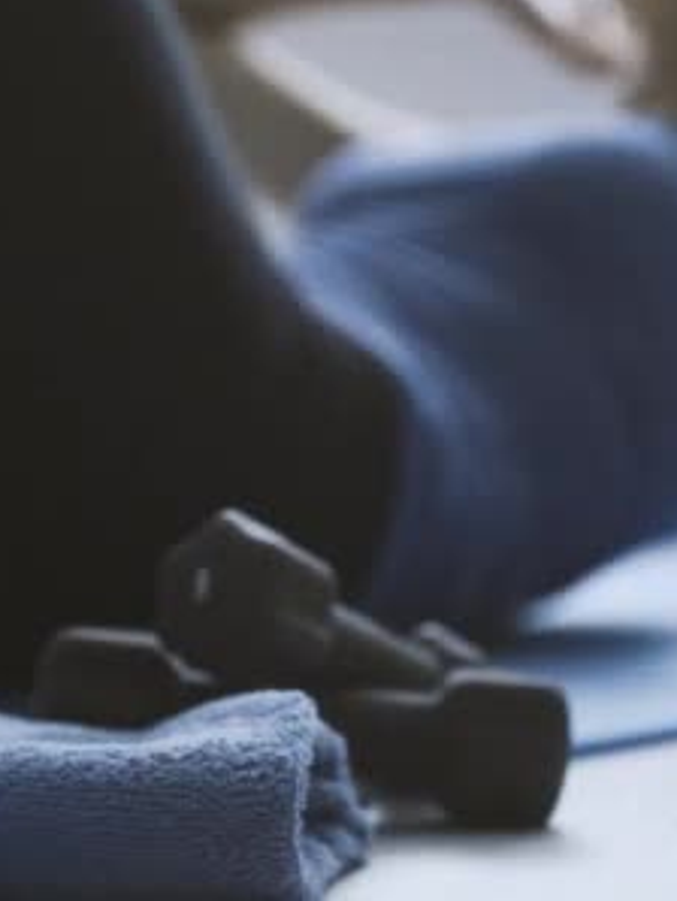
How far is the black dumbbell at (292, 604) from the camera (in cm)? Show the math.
Opposite edges: (185, 537), (427, 689)
Actual size: about 9.4 cm
Size in the image = sqrt((427 - 185)^2 + (689 - 537)^2) = 286 px
Focal length: about 5370 px
Distance = focal length * actual size / size in the image = 5370 * 9.4 / 286 = 176.5 cm
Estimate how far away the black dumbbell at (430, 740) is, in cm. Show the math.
Opposite edges: (323, 715), (570, 715)
Actual size: about 8.2 cm
Size in the image = 570 - 323 = 247 px
Distance = focal length * actual size / size in the image = 5370 * 8.2 / 247 = 178.3 cm
